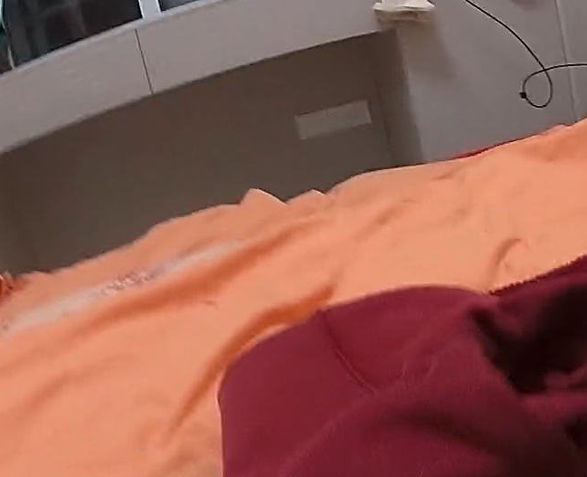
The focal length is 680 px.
(1) From the camera's point of view, is point (27,58) more than 6m away?
a: Yes
b: No
Solution: b
(2) Where along the depth axis is point (198,35), counting from the camera?
a: 2.65m
b: 3.87m
c: 1.82m
d: 1.25m
Solution: c
(3) Which has the larger distance to the camera, point (411,266) or point (98,12)?
a: point (98,12)
b: point (411,266)
Solution: a
